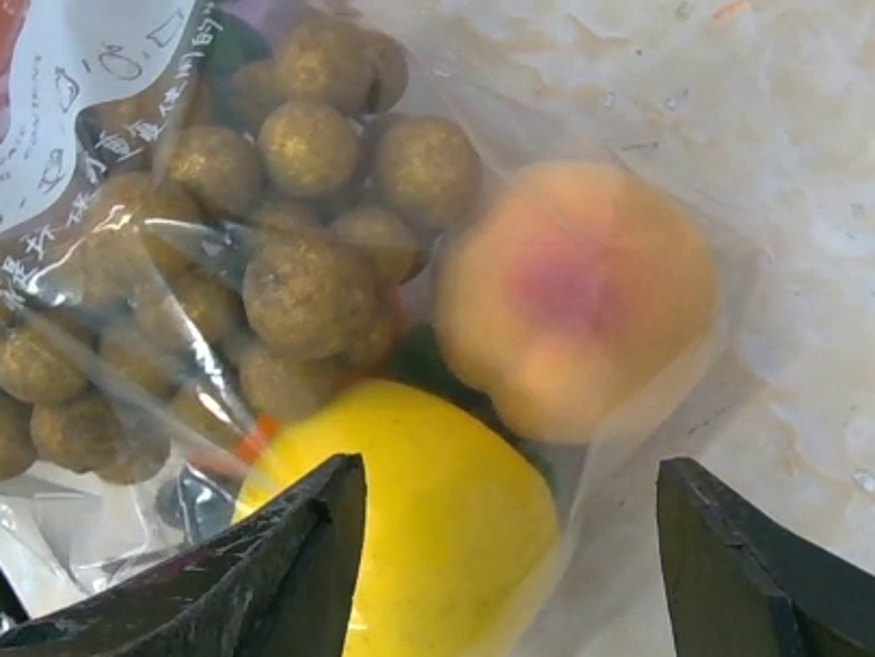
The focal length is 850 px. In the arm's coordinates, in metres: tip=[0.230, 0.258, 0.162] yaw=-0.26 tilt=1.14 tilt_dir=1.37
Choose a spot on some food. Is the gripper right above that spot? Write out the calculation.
Food: at (463, 543)
Going straight down, the gripper lands at: (544, 503)
Error right in the picture ≈ -0.017 m
Error up in the picture ≈ -0.011 m
Picture right, in the arm's axes = (cos(yaw), sin(yaw)) = (cos(-0.26), sin(-0.26)) = (0.966, -0.257)
Picture up, in the arm's axes = (-sin(yaw), cos(yaw)) = (0.257, 0.966)
Move = error right × picture right + error up × picture up = -0.017 × (0.966, -0.257) + (-0.011) × (0.257, 0.966) = (-0.019, -0.006) m
Goal = tip + move = (0.230, 0.258) + (-0.019, -0.006) = (0.211, 0.252) m
Distance to move = √((-0.019)² + (-0.006)²) = 0.01992 m
Lined up (within 0.02 m)? 0.01992 < 0.02, so yes
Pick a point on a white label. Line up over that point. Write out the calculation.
White label: at (113, 3)
Going straight down, the gripper lands at: (544, 503)
Error right in the picture ≈ -0.095 m
Error up in the picture ≈ 0.109 m
Picture right, in the arm's axes = (cos(yaw), sin(yaw)) = (cos(-0.26), sin(-0.26)) = (0.966, -0.257)
Picture up, in the arm's axes = (-sin(yaw), cos(yaw)) = (0.257, 0.966)
Move = error right × picture right + error up × picture up = -0.095 × (0.966, -0.257) + 0.109 × (0.257, 0.966) = (-0.064, 0.130) m
Goal = tip + move = (0.230, 0.258) + (-0.064, 0.130) = (0.166, 0.388) m
Distance to move = √((-0.064)² + 0.130²) = 0.145 m
Already lined up (within 0.02 m)? 0.145 ≥ 0.02, so no
